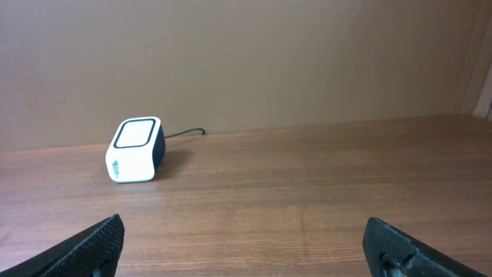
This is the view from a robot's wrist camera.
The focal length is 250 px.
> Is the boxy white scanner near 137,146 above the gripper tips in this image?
Yes
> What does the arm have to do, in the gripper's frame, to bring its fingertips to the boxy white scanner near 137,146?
20.2 centimetres to the left / 13.7 centimetres down / 34.4 centimetres forward
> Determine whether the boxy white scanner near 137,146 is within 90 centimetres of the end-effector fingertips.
Yes
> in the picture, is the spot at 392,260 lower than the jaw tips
Yes
